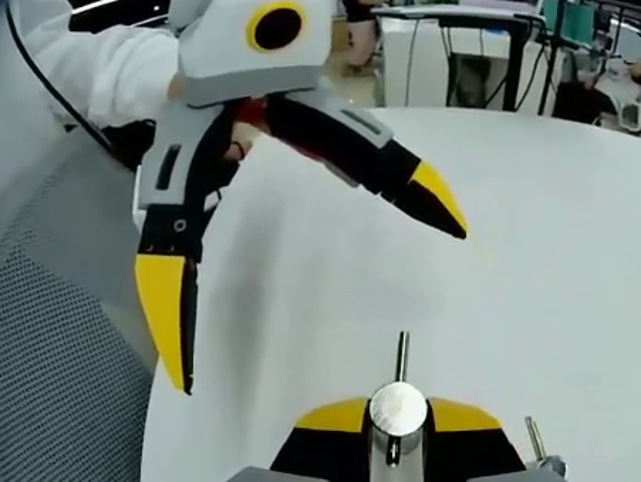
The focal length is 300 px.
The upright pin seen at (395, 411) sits 4 inches from the camera.
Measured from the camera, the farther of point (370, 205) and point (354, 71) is point (354, 71).
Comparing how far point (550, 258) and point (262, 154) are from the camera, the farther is point (262, 154).
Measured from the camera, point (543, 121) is 14 inches away.
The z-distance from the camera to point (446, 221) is 6 inches.
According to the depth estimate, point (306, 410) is 6 inches from the camera.
